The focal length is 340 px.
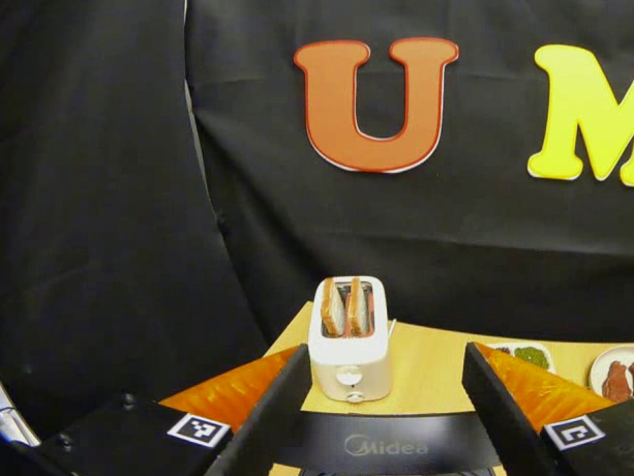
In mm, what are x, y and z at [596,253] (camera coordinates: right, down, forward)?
(543, 48, 479)

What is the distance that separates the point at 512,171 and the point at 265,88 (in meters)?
0.523

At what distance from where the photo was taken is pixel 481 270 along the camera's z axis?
601 mm

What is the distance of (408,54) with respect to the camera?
1.564 feet

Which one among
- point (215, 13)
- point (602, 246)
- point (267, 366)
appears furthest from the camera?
point (215, 13)

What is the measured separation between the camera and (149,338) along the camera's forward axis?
0.721 metres

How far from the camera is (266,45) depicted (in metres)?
0.565

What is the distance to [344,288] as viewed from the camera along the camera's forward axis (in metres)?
0.547

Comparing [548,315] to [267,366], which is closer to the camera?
[267,366]

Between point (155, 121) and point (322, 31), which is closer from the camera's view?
point (322, 31)

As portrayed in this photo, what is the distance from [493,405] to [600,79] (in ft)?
2.044

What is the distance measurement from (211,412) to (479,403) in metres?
0.105

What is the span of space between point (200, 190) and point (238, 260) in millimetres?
230

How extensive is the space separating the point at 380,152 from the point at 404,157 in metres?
0.048

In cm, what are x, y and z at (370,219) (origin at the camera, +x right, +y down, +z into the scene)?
(10.7, -4.1, 65.3)

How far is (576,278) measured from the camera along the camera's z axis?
1.705ft

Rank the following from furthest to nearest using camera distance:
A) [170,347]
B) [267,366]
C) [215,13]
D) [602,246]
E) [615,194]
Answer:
[170,347], [215,13], [602,246], [615,194], [267,366]

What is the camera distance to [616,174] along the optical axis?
408 mm

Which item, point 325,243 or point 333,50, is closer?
point 333,50

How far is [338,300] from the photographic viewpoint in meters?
0.519

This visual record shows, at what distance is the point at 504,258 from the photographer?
57.0 cm

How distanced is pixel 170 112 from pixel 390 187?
0.515 m

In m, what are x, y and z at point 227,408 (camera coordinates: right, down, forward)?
(-0.035, 0.066, 0.097)
